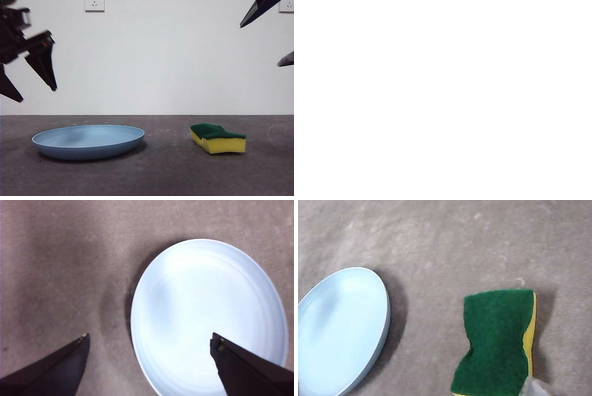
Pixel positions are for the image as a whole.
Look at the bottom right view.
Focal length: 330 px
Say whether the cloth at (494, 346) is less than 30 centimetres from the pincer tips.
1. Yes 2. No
1.
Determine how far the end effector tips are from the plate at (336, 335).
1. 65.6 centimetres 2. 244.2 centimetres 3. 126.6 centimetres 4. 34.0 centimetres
4.
